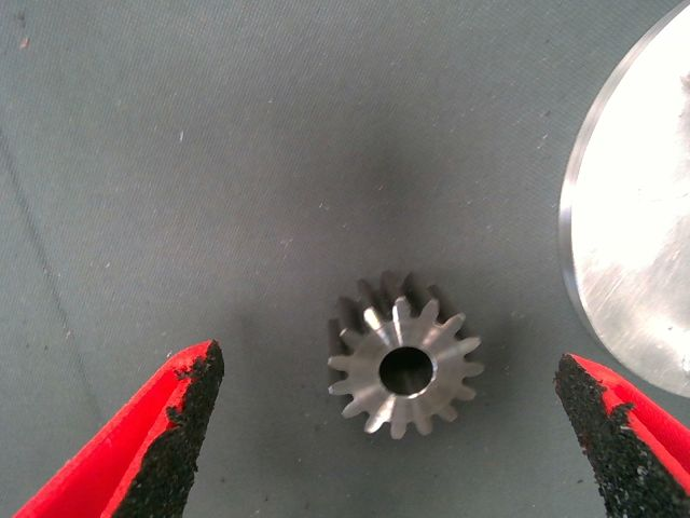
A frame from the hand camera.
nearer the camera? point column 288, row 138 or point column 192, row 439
point column 192, row 439
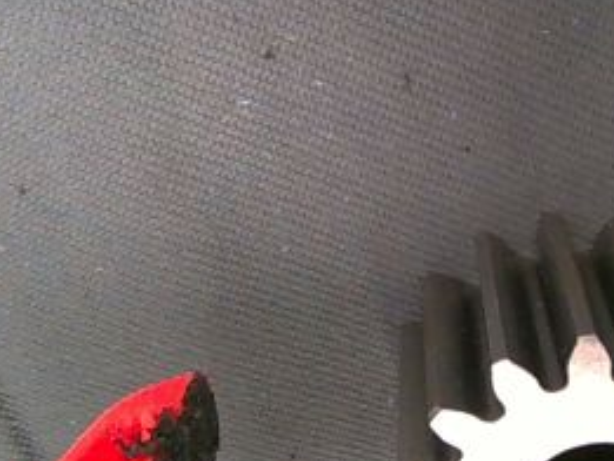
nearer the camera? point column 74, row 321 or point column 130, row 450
point column 130, row 450
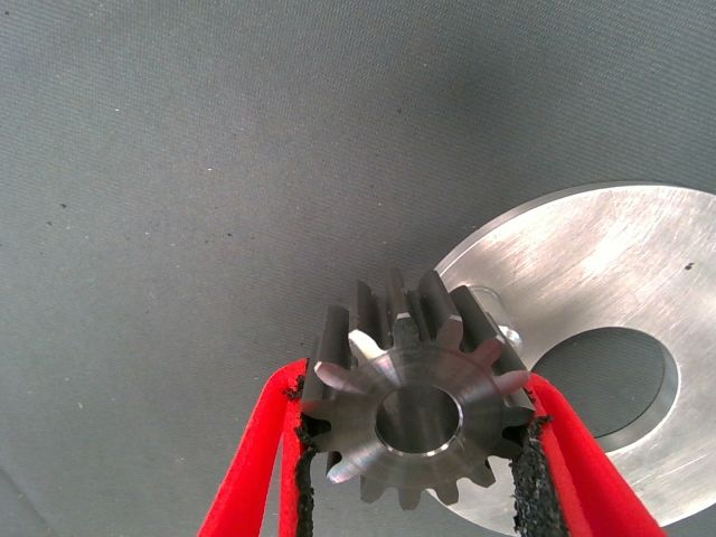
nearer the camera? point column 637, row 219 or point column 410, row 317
point column 410, row 317
